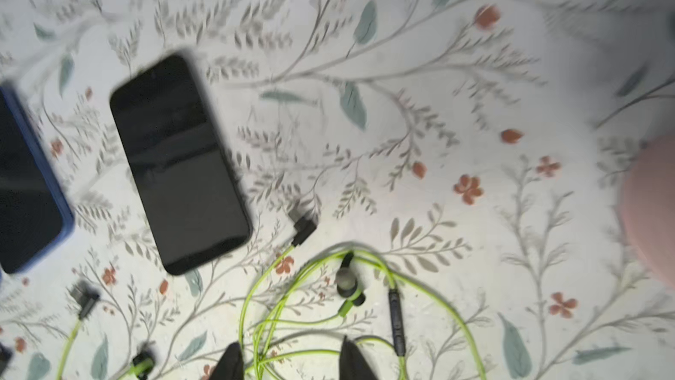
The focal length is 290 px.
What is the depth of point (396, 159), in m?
0.192
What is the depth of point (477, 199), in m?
0.181
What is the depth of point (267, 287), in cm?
20.2
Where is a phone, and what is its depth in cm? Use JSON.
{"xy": [183, 176], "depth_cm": 21.2}
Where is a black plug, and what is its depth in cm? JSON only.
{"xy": [83, 292], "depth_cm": 22.3}
